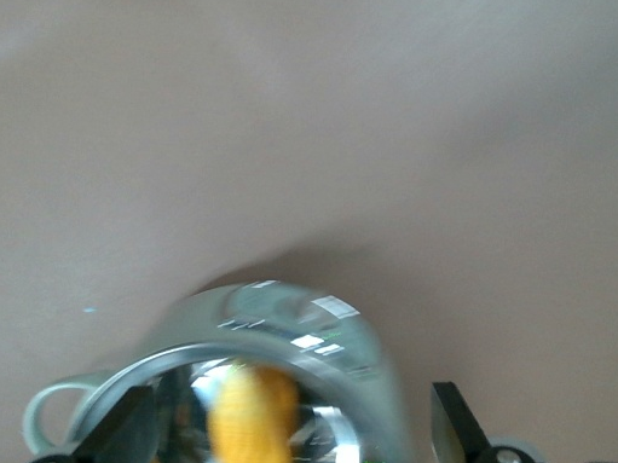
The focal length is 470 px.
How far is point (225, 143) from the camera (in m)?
0.397
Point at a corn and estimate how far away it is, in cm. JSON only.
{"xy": [247, 428], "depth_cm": 30.0}
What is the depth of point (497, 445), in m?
0.110
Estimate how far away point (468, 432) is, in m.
0.117
